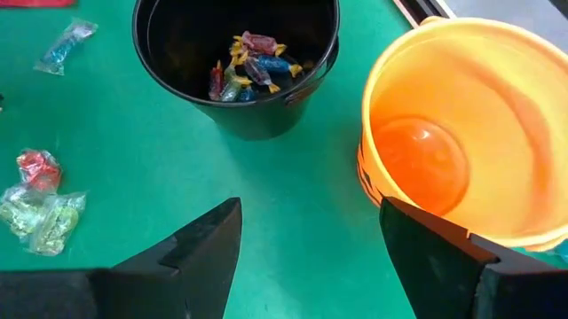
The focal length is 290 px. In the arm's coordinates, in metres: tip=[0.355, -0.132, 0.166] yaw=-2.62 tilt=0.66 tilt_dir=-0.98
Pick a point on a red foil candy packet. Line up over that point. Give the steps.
Red foil candy packet: pixel (40, 169)
Spot straight below the gripper: (309, 233)
Gap right in the picture ≈ -0.265 m
Gap up in the picture ≈ 0.059 m
Picture right, in the arm's axes = (cos(yaw), sin(yaw)) = (cos(-2.62), sin(-2.62)) = (-0.867, -0.498)
Picture up, in the arm's axes = (-sin(yaw), cos(yaw)) = (0.498, -0.867)
Move = gap right * picture right + gap up * picture up = -0.265 * (-0.867, -0.498) + 0.059 * (0.498, -0.867) = (0.259, 0.081) m
Target = tip + move = (0.355, -0.132) + (0.259, 0.081) = (0.614, -0.051) m
Distance to move = sqrt(0.259^2 + 0.081^2) = 0.271 m
Lined up already (within 0.02 m)? 0.271 >= 0.02, so no
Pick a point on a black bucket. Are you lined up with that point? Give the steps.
Black bucket: pixel (186, 30)
Spot straight below the gripper: (309, 233)
Gap right in the picture ≈ -0.109 m
Gap up in the picture ≈ 0.172 m
Picture right, in the arm's axes = (cos(yaw), sin(yaw)) = (cos(-2.62), sin(-2.62)) = (-0.867, -0.498)
Picture up, in the arm's axes = (-sin(yaw), cos(yaw)) = (0.498, -0.867)
Move = gap right * picture right + gap up * picture up = -0.109 * (-0.867, -0.498) + 0.172 * (0.498, -0.867) = (0.180, -0.095) m
Target = tip + move = (0.355, -0.132) + (0.180, -0.095) = (0.535, -0.227) m
Distance to move = sqrt(0.180^2 + (-0.095)^2) = 0.204 m
Lined up (within 0.02 m)? 0.204 >= 0.02, so no
